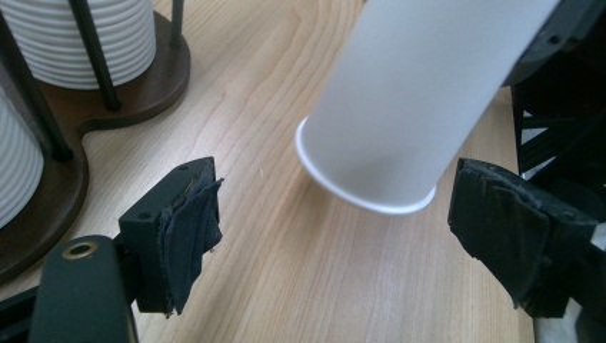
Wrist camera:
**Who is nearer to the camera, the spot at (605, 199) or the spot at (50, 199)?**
The spot at (50, 199).

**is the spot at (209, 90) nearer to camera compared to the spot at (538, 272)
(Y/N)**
N.

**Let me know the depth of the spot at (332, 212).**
7.8 inches.

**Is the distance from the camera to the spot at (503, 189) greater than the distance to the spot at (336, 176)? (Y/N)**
N.

